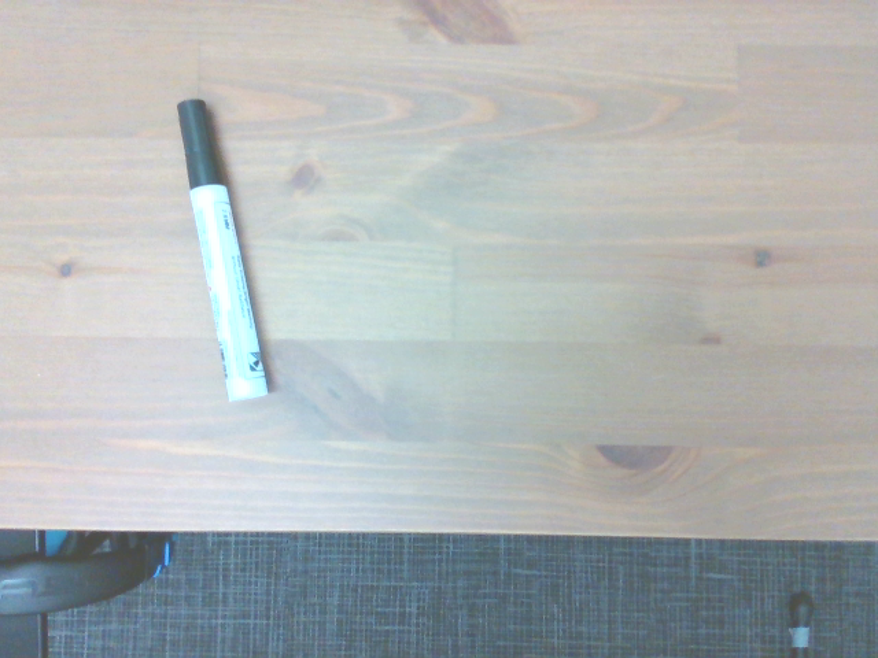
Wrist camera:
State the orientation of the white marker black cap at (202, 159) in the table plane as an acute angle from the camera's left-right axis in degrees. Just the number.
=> 79
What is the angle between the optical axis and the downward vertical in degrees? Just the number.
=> 2
